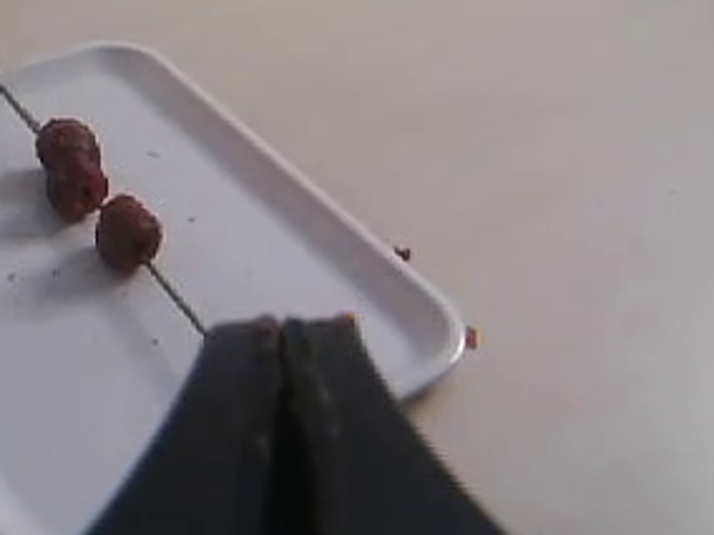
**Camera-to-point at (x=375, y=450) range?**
3.7 in

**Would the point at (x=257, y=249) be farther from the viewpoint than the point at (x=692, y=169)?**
No

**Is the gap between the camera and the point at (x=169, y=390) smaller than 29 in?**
Yes

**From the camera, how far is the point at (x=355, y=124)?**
23.1 in

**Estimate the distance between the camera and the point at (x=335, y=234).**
20.2 in

